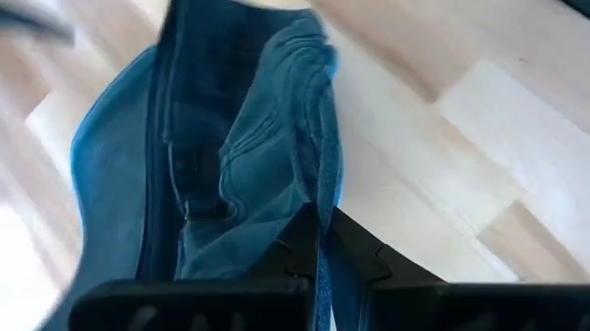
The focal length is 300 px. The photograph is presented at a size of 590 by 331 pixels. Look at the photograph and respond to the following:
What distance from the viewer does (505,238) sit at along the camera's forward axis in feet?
0.55

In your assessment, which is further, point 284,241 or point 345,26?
point 345,26

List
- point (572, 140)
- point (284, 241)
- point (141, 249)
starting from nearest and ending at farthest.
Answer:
point (284, 241) → point (572, 140) → point (141, 249)

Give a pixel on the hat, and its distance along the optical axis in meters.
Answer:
(250, 156), 0.164 meters

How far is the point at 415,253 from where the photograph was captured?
17.6 cm

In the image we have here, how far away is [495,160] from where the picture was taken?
0.565 feet

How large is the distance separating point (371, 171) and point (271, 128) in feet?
0.23

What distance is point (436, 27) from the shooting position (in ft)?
0.62

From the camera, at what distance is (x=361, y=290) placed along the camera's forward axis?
6.4 centimetres

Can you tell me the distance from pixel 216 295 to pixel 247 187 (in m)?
0.13

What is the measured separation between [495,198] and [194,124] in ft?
0.62

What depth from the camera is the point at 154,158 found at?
204 millimetres

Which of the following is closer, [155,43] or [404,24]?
[404,24]

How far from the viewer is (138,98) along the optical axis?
0.705 feet

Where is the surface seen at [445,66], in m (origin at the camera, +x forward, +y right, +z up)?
(0.185, 0.092, 0.061)

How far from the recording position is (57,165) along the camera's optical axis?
0.24 metres

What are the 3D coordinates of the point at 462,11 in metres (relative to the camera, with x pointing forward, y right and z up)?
(0.186, 0.104, 0.096)

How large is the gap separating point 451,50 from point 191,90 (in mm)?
167
